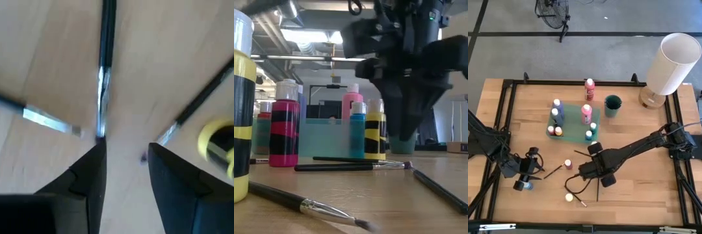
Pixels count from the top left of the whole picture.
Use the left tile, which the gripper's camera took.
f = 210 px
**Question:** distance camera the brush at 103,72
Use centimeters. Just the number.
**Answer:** 12.6

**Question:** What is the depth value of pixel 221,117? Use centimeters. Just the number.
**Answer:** 16.3

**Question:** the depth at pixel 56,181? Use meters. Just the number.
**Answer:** 0.065

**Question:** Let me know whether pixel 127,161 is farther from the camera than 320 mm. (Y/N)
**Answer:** N

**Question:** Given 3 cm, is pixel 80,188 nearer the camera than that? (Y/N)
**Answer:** N

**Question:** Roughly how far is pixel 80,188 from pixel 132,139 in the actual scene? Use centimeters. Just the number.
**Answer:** 9.2

